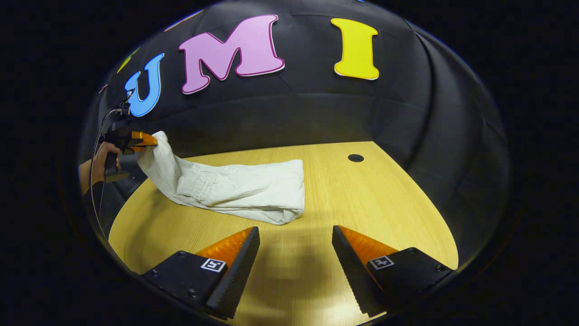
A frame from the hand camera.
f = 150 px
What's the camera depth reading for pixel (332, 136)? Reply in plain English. Around 54 cm.
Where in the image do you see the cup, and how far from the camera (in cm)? I can't see the cup here.
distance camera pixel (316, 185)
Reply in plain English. The camera is 36 cm from pixel (316, 185).
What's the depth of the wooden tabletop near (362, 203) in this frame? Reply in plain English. Roughly 28 cm from the viewpoint.
